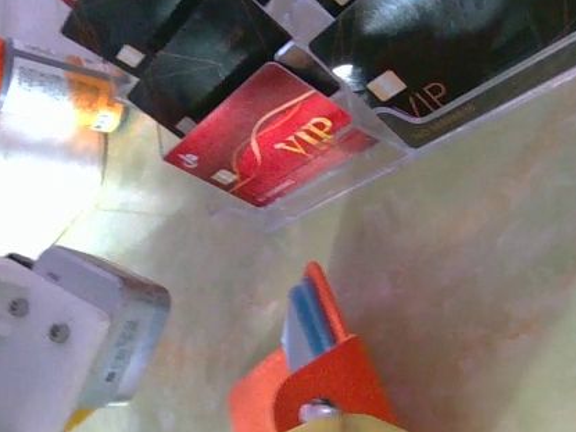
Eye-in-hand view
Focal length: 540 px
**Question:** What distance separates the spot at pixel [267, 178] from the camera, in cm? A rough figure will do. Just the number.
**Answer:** 25

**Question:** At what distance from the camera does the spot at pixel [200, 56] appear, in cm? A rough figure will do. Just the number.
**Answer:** 21

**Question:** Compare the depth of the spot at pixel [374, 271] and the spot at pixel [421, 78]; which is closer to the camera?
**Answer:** spot at pixel [421, 78]

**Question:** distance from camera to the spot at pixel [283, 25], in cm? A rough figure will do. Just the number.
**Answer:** 19

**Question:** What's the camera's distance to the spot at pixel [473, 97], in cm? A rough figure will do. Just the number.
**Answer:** 17

